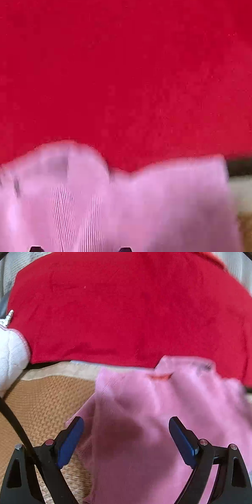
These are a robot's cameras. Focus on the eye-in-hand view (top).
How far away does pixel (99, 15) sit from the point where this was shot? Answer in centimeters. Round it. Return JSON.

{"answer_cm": 30}

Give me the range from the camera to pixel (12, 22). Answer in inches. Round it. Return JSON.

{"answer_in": 13}

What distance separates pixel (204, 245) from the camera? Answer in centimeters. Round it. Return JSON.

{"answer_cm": 17}

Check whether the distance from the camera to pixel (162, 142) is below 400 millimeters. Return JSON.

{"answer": true}

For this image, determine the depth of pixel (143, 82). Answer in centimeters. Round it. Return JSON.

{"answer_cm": 30}

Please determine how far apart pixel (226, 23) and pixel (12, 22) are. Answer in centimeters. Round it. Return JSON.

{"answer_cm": 28}

